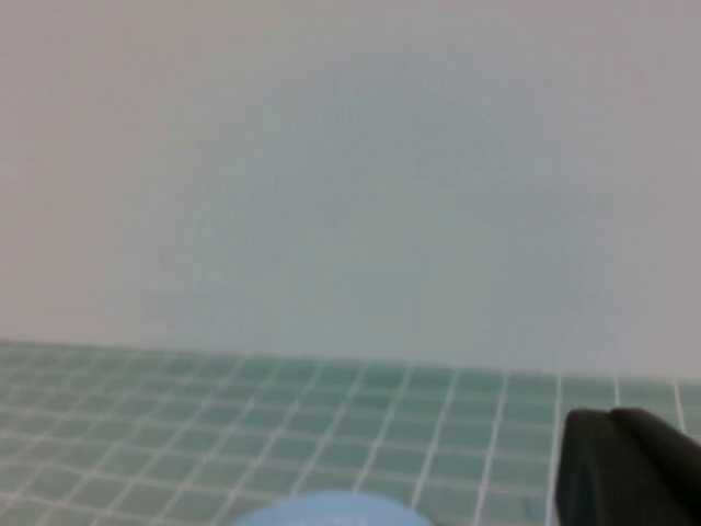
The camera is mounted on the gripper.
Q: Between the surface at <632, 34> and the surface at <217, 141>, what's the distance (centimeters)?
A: Around 34.6 cm.
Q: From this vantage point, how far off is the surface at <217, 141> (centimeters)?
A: Around 60.1 cm.
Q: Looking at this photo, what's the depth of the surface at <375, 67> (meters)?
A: Around 0.528 m.
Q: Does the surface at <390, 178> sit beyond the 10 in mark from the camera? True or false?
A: True.
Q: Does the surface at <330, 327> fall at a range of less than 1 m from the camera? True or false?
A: True.
